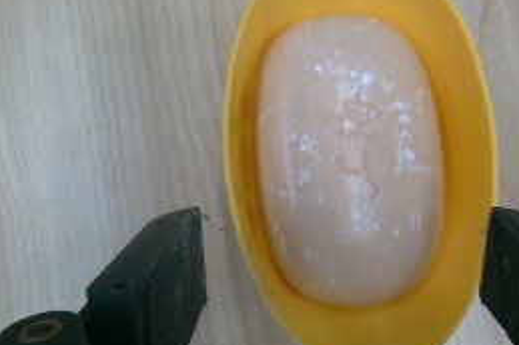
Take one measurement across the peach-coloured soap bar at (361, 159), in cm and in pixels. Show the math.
Real size ≈ 5.3 cm
Edge pixels: (258, 166), (440, 155)
Size in the image = sqrt((440 - 258)^2 + (166 - 155)^2) = 182 px
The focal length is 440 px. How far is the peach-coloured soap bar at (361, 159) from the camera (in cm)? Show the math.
Distance = focal length * real size / size in the image = 440 * 5.3 / 182 = 12.8 cm
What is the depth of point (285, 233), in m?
0.12
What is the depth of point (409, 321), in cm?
12.6
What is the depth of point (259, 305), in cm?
17.0
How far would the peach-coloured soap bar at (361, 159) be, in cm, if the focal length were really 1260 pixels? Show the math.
Distance = focal length * real size / size in the image = 1260 * 5.3 / 182 = 36.7 cm
